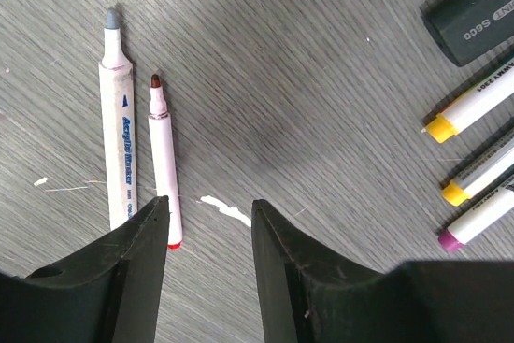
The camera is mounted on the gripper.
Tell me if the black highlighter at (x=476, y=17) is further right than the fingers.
yes

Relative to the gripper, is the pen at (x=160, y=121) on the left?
yes

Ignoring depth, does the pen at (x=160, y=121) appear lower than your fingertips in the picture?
no

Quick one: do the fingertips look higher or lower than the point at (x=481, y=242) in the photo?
higher

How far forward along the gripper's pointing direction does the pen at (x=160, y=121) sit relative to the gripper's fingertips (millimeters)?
24

